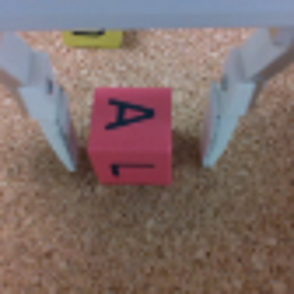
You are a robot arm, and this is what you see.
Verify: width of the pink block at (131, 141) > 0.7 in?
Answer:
Yes.
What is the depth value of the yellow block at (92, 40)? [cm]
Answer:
Approximately 22.4 cm.
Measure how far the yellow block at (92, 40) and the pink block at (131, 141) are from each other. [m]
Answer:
Approximately 0.093 m.
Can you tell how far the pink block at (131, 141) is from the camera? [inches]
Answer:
Approximately 6.3 in.
